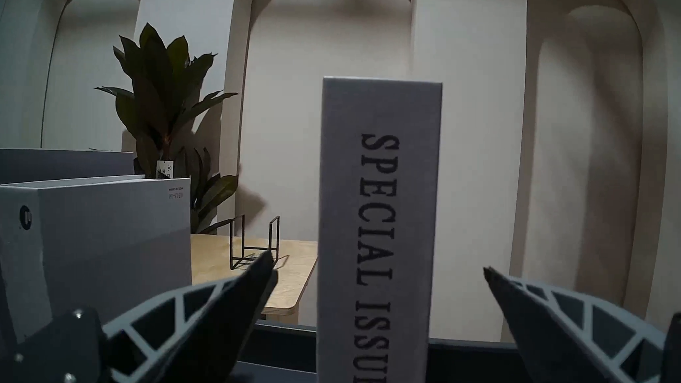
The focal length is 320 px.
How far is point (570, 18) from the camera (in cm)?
153.3
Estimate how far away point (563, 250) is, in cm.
158.2
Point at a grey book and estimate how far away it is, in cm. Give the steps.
Pixel: (380, 132)
Opposite edges: (318, 294), (430, 299)
Span in pixels = √((430 − 318)² + (299 − 294)²) = 112 px
Actual span ≈ 3.8 cm
Depth = focal length × actual span ÷ span in pixels = 320 × 3.8 ÷ 112 = 10.9 cm
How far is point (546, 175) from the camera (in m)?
1.565
